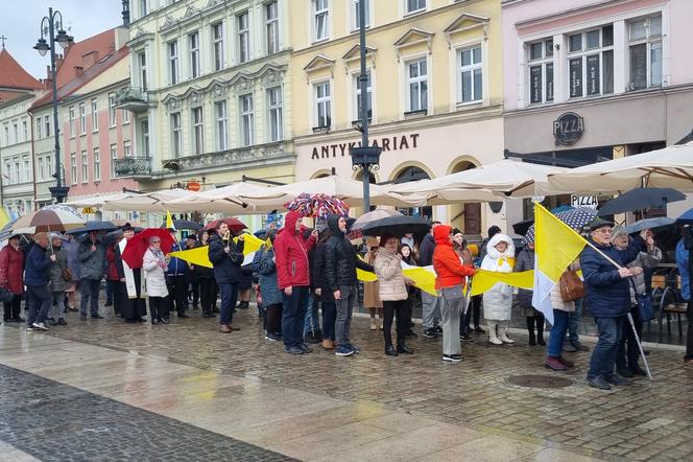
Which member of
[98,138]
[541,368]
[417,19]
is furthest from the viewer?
[98,138]

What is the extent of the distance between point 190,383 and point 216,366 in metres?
1.12

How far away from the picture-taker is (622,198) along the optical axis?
10734 millimetres

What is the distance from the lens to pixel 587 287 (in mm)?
8391

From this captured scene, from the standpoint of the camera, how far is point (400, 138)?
2780 cm

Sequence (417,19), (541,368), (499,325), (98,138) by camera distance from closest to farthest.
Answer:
(541,368)
(499,325)
(417,19)
(98,138)

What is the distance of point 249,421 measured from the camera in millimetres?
7457

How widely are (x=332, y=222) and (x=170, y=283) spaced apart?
6571 mm

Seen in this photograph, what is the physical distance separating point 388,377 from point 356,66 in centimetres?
2127

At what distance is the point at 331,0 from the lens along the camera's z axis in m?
30.1

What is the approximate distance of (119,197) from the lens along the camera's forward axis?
21.9 metres

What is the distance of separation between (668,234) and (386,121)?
1426 centimetres

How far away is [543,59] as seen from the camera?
76.6 ft

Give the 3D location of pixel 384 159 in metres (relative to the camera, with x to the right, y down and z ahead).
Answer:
(1.34, -2.52, 28.50)

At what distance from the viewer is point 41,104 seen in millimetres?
60750

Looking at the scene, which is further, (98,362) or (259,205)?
(259,205)

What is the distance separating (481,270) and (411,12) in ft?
58.3

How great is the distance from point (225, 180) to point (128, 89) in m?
9.75

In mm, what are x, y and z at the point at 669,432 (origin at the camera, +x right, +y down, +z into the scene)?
(2694, 1676, 6734)

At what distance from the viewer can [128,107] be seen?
42.8 meters

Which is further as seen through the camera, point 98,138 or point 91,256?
point 98,138

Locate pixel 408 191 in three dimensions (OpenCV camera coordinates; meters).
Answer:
(1.25, -0.79, 16.31)

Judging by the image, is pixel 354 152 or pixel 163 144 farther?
pixel 163 144
